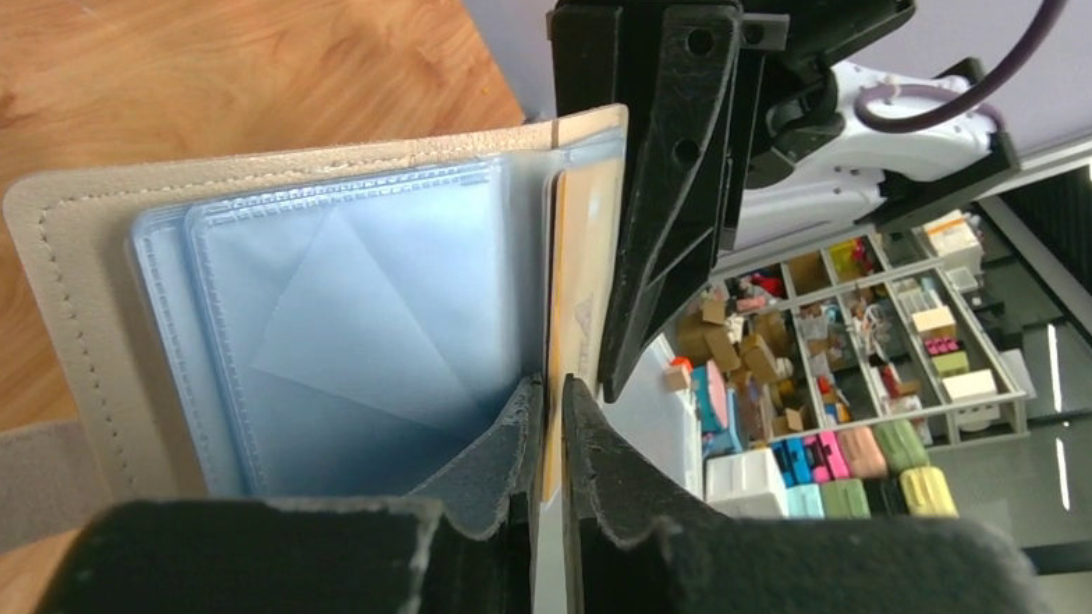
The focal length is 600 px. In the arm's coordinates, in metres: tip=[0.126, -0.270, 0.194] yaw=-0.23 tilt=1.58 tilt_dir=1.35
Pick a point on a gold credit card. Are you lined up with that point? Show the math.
Gold credit card: pixel (587, 197)
Where the gripper would land, going straight down: (134, 521)
Gap right in the image ≈ -0.028 m, ignoring height (the point only appears right of the landing spot because of the viewpoint)
Gap up in the image ≈ 0.025 m
Image right, in the arm's axes = (cos(yaw), sin(yaw)) = (cos(-0.23), sin(-0.23)) = (0.974, -0.228)
Image up, in the arm's axes = (-sin(yaw), cos(yaw)) = (0.228, 0.974)
Move = gap right × image right + gap up × image up = -0.028 × (0.974, -0.228) + 0.025 × (0.228, 0.974) = (-0.022, 0.031) m
Goal = tip + move = (0.126, -0.270) + (-0.022, 0.031) = (0.104, -0.239) m
Distance to move = √((-0.022)² + 0.031²) = 0.038 m
Lined up (within 0.02 m)? 0.038 ≥ 0.02, so no
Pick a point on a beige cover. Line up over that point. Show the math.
Beige cover: pixel (70, 210)
Where the gripper would land, going straight down: (134, 521)
Gap right in the image ≈ -0.096 m
Gap up in the image ≈ -0.023 m, ignoring height (the point only appears above the landing spot because of the viewpoint)
Image right, in the arm's axes = (cos(yaw), sin(yaw)) = (cos(-0.23), sin(-0.23)) = (0.974, -0.228)
Image up, in the arm's axes = (-sin(yaw), cos(yaw)) = (0.228, 0.974)
Move = gap right × image right + gap up × image up = -0.096 × (0.974, -0.228) + (-0.023) × (0.228, 0.974) = (-0.099, -0.001) m
Goal = tip + move = (0.126, -0.270) + (-0.099, -0.001) = (0.027, -0.271) m
Distance to move = √((-0.099)² + (-0.001)²) = 0.099 m
Lined up already (within 0.02 m)? 0.099 ≥ 0.02, so no
